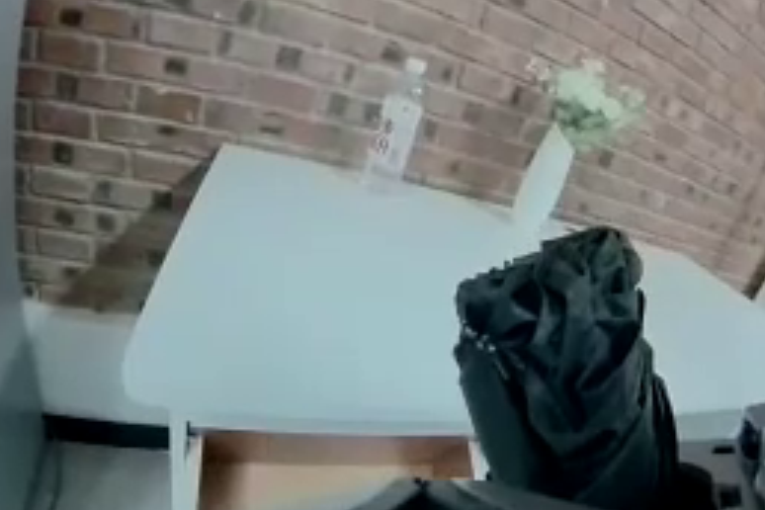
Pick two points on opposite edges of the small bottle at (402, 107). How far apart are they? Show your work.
Actual span ≈ 20.3 cm
Endpoints: (379, 183), (417, 62)
Apparent span = sqrt((417 - 379)^2 + (183 - 62)^2) = 127 px
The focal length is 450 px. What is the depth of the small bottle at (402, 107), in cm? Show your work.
Distance from the camera = focal length * actual span / apparent span = 450 * 20.3 / 127 = 71.9 cm
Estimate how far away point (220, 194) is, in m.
0.539
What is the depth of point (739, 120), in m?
1.067
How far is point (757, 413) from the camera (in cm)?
17.2
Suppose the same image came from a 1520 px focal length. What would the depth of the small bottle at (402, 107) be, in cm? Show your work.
Distance from the camera = focal length * actual span / apparent span = 1520 * 20.3 / 127 = 243.0 cm
